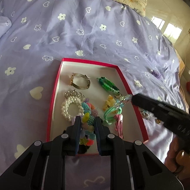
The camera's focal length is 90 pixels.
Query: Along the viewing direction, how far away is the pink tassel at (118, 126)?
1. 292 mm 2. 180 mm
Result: 2.
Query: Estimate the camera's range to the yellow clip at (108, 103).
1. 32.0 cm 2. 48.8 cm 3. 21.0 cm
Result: 3.
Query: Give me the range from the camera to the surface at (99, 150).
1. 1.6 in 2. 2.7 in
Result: 2.
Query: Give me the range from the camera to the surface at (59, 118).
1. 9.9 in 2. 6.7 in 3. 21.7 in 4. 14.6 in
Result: 2.
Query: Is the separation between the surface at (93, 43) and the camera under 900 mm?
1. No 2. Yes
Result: 2.
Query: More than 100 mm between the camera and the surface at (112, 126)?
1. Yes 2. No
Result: 1.
